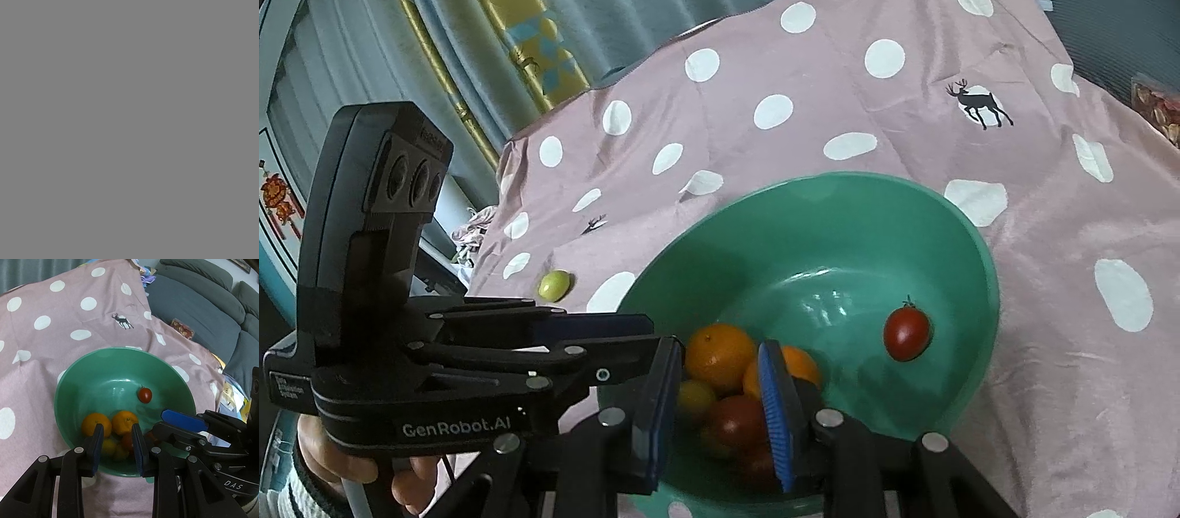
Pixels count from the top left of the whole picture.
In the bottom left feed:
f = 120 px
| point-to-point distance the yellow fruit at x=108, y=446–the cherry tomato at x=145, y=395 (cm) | 12.1 |
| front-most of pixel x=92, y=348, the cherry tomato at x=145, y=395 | cherry tomato at x=145, y=395 |
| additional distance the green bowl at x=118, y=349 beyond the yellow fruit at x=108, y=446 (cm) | 5.5 |
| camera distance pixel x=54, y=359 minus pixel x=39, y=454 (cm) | 12.2 |
